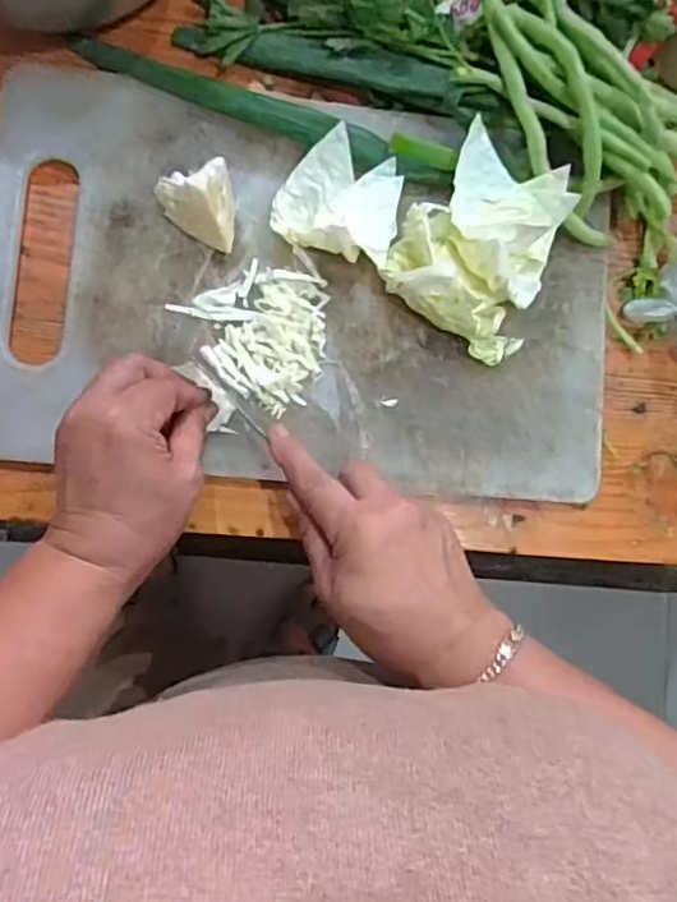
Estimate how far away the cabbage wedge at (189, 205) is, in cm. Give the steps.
Edges: (220, 156), (220, 253)
True span ≈ 5.8 cm
Apparent span = 253 - 156 = 97 px
Focal length ≈ 710 px
Depth = focal length × true span / apparent span = 710 × 5.8 / 97 = 42.5 cm
